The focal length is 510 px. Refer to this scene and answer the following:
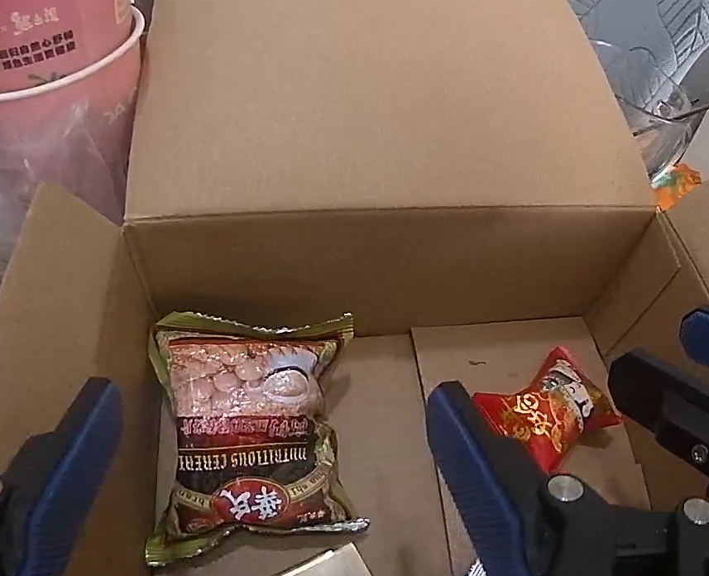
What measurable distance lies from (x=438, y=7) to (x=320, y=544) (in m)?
0.247

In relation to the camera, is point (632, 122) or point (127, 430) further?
point (632, 122)

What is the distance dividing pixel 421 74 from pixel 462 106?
0.90 inches

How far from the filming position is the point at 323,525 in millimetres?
176

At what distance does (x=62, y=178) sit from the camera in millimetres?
151

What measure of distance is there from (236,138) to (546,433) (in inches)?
6.71

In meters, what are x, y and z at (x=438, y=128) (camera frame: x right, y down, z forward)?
(0.035, -0.064, 0.198)

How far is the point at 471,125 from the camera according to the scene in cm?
20.1

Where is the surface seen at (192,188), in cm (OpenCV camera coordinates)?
(-5.8, -3.6, 17.3)

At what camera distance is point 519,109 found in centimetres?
20.8

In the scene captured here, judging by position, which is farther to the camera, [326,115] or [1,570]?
[326,115]

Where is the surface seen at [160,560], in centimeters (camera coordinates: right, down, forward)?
(-6.8, 10.4, 16.1)

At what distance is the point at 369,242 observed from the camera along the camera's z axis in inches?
7.52

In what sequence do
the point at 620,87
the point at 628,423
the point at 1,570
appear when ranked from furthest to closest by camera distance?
the point at 620,87
the point at 628,423
the point at 1,570

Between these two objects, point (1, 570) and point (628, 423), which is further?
point (628, 423)

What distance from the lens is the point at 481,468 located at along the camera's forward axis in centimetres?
8.9

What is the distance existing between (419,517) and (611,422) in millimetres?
100

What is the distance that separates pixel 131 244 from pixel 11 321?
67mm

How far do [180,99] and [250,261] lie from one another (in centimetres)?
7.1

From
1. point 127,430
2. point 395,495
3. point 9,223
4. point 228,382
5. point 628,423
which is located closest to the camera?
point 9,223

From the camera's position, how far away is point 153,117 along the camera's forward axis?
7.04 inches

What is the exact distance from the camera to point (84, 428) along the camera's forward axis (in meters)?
0.086

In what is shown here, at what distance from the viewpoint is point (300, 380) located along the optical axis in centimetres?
18.4
